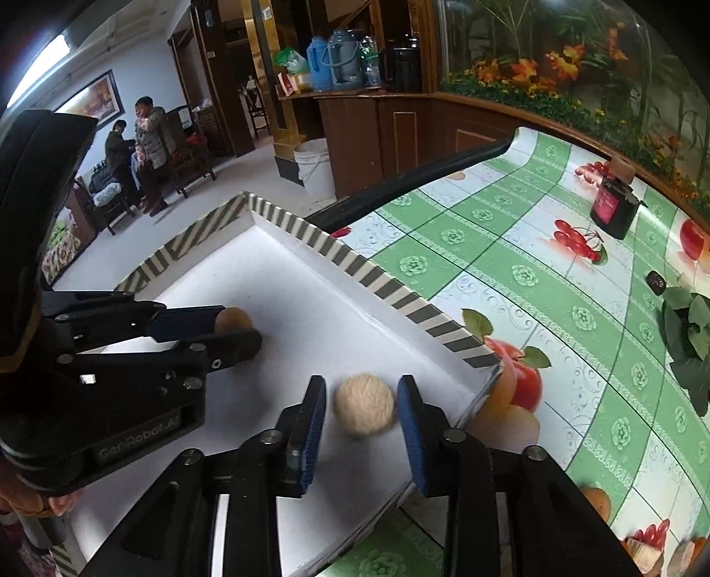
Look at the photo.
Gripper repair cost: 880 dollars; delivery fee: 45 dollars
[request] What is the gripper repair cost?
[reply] The gripper repair cost is 880 dollars.
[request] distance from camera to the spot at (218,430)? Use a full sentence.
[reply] Relative to the camera, the spot at (218,430) sits at a depth of 12.9 centimeters.
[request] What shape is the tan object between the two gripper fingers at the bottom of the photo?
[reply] It is round.
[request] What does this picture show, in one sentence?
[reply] It shows black robotic grippers working with small round objects in a white box beside a table with a green and white patterned cloth, in a room with people in the background.
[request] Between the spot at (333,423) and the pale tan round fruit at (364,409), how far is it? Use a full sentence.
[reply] Measured in 3D, the distance from the pale tan round fruit at (364,409) to the spot at (333,423) is 2.2 centimeters.
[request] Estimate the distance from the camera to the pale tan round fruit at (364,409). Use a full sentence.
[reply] Measured from the camera, the pale tan round fruit at (364,409) is 11.8 centimeters away.
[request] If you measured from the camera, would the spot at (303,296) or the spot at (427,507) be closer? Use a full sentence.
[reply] Between the spot at (303,296) and the spot at (427,507), the one closer to the camera is the spot at (427,507).
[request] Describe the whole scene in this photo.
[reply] Black gripper jaws reach over a white box with a striped rim, where a tan round object sits between two of the fingers. The box is by a table covered with a green and white cloth printed with fruit, and a dark bottle stands on the cloth. In the background, two people stand in a room with a framed picture on the wall, and there is a large glass display of plants and orange flowers.
